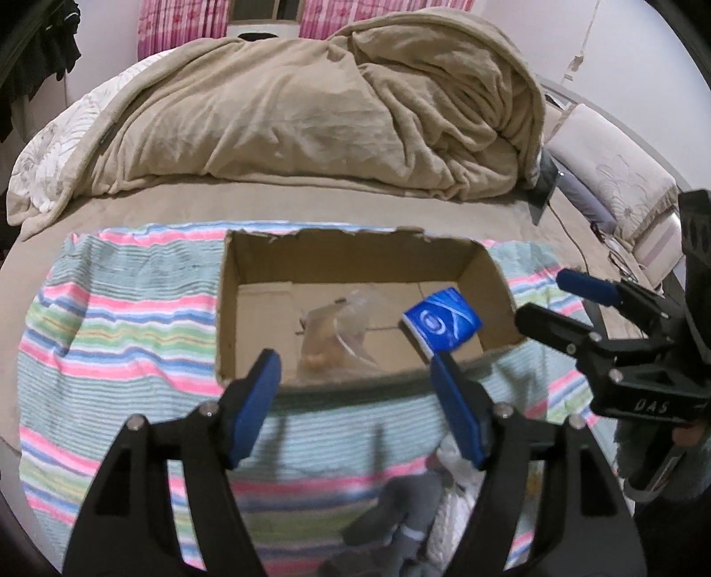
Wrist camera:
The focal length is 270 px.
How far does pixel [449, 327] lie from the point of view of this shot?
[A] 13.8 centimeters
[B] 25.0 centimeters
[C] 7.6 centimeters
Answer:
B
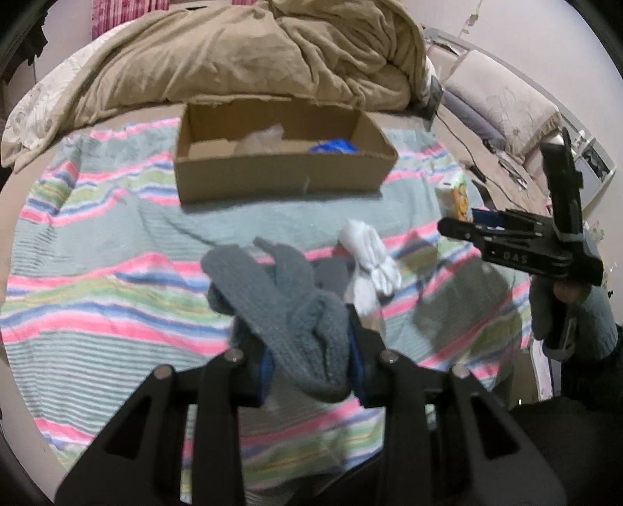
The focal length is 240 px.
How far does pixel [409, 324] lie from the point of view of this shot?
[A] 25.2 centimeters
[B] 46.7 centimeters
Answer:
A
